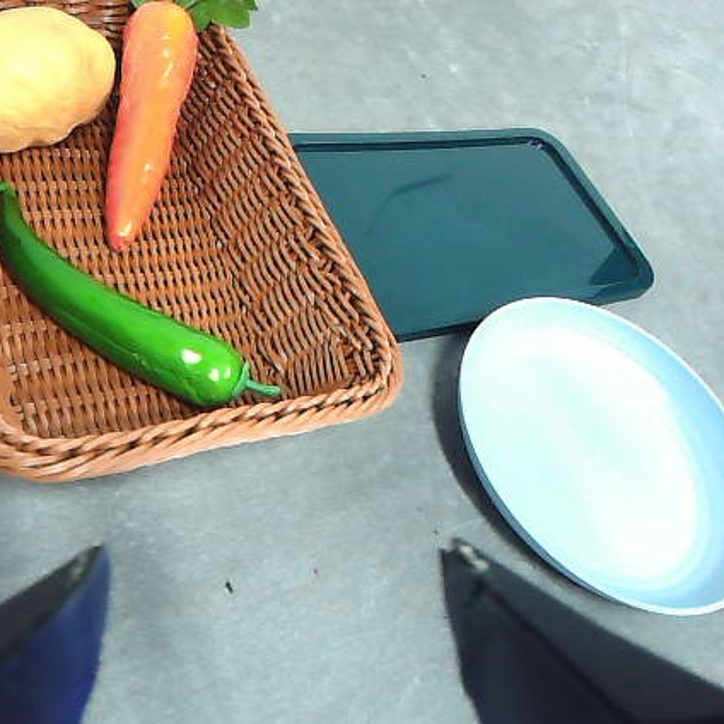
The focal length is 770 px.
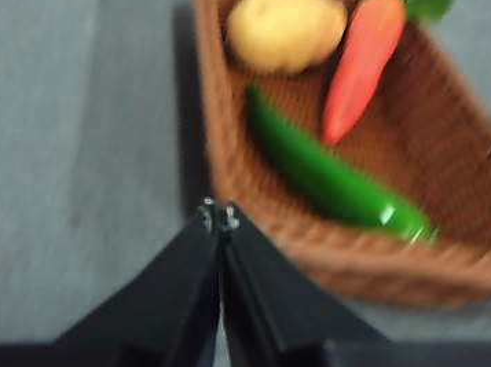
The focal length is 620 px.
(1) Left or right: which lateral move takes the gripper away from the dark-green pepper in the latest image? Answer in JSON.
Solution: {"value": "left"}
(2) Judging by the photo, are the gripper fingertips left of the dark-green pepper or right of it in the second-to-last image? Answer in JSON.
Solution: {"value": "right"}
